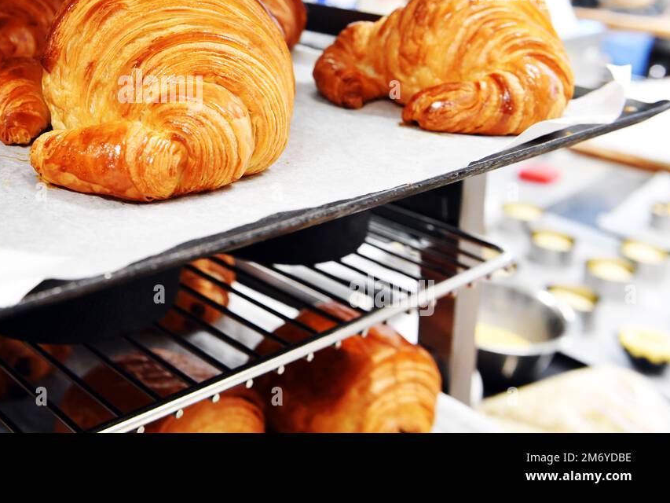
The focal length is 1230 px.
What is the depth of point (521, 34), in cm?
62.0
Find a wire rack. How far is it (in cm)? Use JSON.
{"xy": [221, 345], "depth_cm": 72.4}
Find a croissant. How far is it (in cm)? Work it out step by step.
Position in the image: (457, 55)
Opposite edges: (314, 67), (564, 47)
Apparent span = √((564 − 314)² + (67 − 47)²) = 251 px
True span ≈ 12.8 cm
Distance = focal length × true span ÷ apparent span = 1230 × 12.8 ÷ 251 = 62.7 cm
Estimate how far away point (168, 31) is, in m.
0.543
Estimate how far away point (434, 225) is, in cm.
73.1
